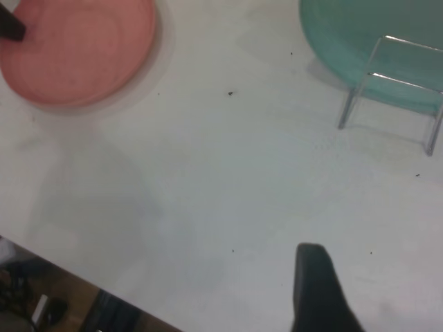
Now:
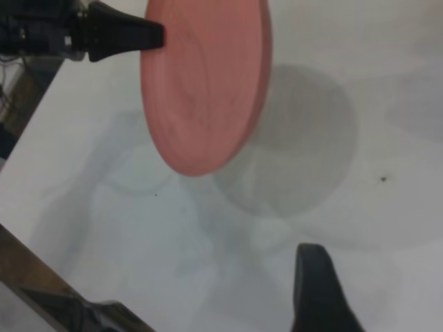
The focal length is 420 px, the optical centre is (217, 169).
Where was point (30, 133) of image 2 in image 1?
out of view
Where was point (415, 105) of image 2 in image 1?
[259, 33]
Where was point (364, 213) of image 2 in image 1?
[213, 121]
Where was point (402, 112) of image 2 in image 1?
[248, 38]
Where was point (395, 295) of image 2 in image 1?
[234, 185]
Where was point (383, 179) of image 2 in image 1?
[229, 93]
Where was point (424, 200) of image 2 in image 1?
[261, 111]
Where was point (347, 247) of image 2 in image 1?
[197, 149]
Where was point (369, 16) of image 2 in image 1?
out of view
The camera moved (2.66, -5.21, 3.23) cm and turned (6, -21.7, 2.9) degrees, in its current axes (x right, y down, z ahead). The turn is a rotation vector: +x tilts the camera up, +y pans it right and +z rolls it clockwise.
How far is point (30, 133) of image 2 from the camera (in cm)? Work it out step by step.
Same point in image 1: out of view, so can't triangulate
Depth by eye ~ 85.2 cm
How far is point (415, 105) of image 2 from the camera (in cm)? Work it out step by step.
Same point in image 1: (259, 33)
Lens distortion: small
With the camera's turn undone = (259, 33) rotated by (-6, 21.7, -2.9) degrees = (424, 62)
Shift in y = 62 - 105 = -43 px
Pixels from centre = 62 - 169 = -107 px
Depth = (focal length * move down - pixels from centre * move ahead) / shift = (420 * (-5.21) - (-107) * 3.23) / (-43) = (-2188.2 - (-345.61)) / (-43) = -1842.59 / (-43) = 42.9 cm
